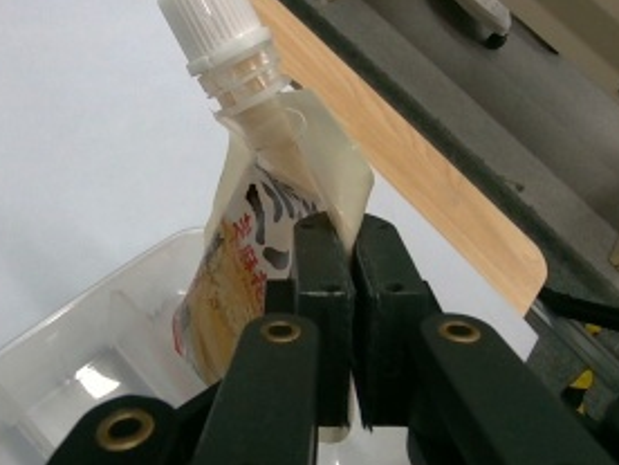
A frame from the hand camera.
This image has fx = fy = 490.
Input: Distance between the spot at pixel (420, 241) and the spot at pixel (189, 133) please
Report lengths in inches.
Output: Close to 6.7 inches.
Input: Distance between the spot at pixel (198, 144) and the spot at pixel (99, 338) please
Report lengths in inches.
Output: Close to 5.5 inches.
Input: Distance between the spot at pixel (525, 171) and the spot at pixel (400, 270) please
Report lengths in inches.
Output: Close to 59.0 inches.
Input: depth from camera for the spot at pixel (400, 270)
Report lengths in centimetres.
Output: Estimated at 8.5 centimetres.
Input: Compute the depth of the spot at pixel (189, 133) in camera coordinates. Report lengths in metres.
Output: 0.308 metres, roughly.
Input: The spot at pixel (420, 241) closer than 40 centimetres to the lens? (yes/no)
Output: yes
